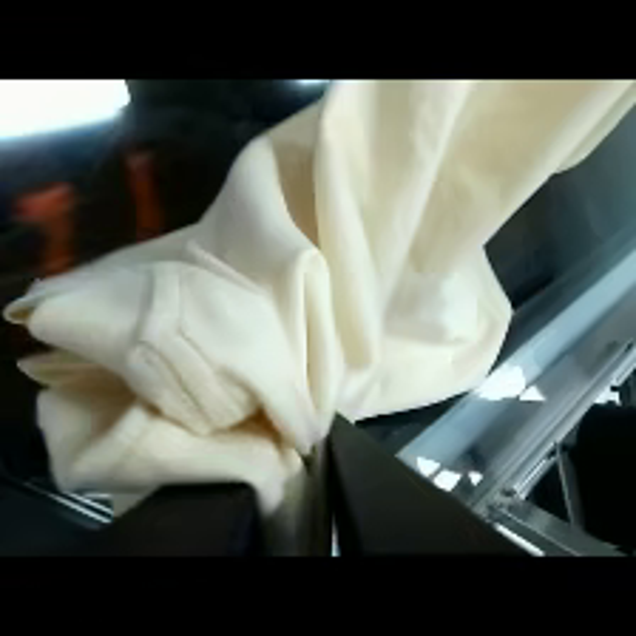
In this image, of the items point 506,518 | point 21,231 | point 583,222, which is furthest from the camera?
point 583,222

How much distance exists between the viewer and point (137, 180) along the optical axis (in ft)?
1.241

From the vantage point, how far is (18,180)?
333 mm

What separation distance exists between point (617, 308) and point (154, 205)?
0.622m

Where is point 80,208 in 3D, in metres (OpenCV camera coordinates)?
(-0.113, -0.063, 0.357)

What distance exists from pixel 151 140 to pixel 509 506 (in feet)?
1.369

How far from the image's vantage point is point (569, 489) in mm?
675

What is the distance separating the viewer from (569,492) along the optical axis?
67.5cm

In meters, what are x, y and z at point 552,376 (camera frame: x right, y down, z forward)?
(0.260, 0.049, 0.693)

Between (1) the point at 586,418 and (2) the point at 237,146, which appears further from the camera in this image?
(1) the point at 586,418

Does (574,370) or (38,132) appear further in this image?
(574,370)

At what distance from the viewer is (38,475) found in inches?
13.72

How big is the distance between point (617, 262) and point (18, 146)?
0.700m

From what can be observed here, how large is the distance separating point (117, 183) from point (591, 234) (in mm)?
588

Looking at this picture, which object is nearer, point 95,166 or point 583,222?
point 95,166

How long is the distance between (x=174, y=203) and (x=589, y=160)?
0.552 metres

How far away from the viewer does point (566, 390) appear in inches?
28.25

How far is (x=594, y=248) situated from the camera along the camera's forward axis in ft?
2.550

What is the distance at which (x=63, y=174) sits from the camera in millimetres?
350

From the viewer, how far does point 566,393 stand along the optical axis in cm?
71.6

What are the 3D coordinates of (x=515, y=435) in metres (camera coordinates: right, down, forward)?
(0.207, 0.102, 0.644)

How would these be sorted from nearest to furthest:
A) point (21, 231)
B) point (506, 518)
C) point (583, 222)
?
1. point (21, 231)
2. point (506, 518)
3. point (583, 222)

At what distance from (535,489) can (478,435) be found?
0.090 metres
